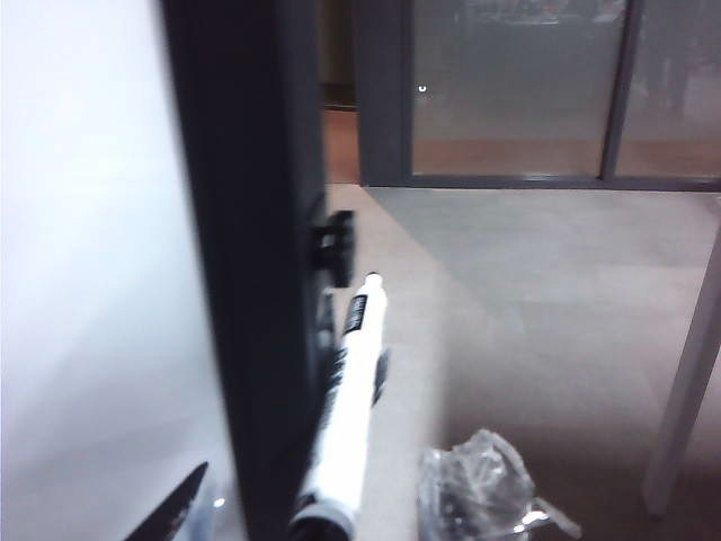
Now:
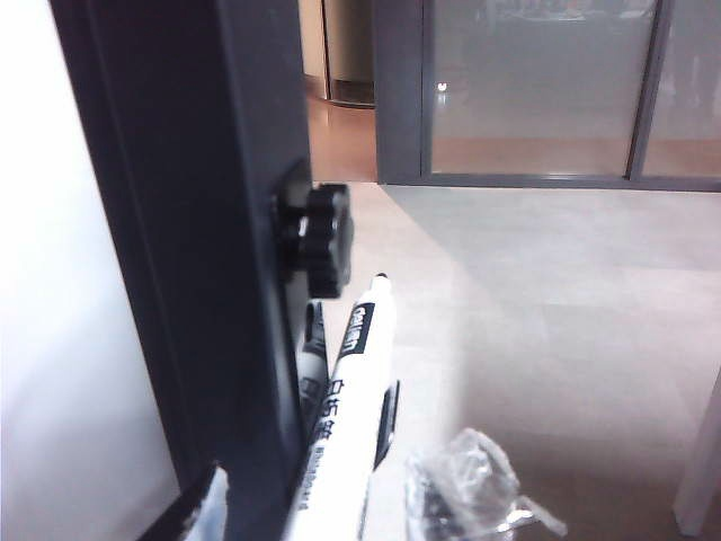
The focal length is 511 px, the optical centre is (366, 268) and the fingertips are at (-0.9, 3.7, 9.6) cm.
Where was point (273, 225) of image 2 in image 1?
[307, 241]
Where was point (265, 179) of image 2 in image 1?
[304, 212]
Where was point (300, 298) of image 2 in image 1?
[320, 288]
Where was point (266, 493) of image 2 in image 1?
[298, 421]
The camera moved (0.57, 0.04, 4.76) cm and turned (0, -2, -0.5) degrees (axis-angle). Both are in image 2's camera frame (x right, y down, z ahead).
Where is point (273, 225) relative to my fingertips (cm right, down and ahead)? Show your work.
Match in image 1: (307, 241)
Lens distortion: small
Without the rotation = (307, 241) rotated by (0, 2, 0.5) degrees = (325, 241)
Parallax in x = 325 - 273 = 52 px
Pixels from centre = 325 - 366 = -41 px
Depth = (focal length * move right - pixels from centre * move ahead) / parallax = (511 * 0.57 - (-41) * 4.76) / 52 = (291.27 - (-195.16)) / 52 = 486.43 / 52 = 9.4 cm
Right of the camera = (x - centre x) * depth / focal length = (273 - 366) * 9.4 / 511 = -1.7 cm
Down from the camera = (y - centre y) * depth / focal length = (225 - 268) * 9.4 / 511 = -0.8 cm
Offset = (right, down, depth) - fingertips = (-1.7, -0.8, 9.4) - (-0.9, 3.7, 9.6) = (-0.8, -4.5, -0.2) cm
Is that point where the fingertips would close? no
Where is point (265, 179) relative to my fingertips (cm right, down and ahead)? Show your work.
Match in image 1: (304, 212)
Lens distortion: small
Without the rotation = (304, 212) rotated by (0, 2, 0.5) degrees = (323, 212)
Parallax in x = 323 - 265 = 58 px
Pixels from centre = 323 - 366 = -43 px
Depth = (focal length * move right - pixels from centre * move ahead) / parallax = (511 * 0.57 - (-43) * 4.76) / 58 = (291.27 - (-204.68)) / 58 = 495.95 / 58 = 8.6 cm
Right of the camera = (x - centre x) * depth / focal length = (265 - 366) * 8.6 / 511 = -1.7 cm
Down from the camera = (y - centre y) * depth / focal length = (179 - 268) * 8.6 / 511 = -1.5 cm
Offset = (right, down, depth) - fingertips = (-1.7, -1.5, 8.6) - (-0.9, 3.7, 9.6) = (-0.8, -5.2, -1.0) cm
Is that point where the fingertips would close? no
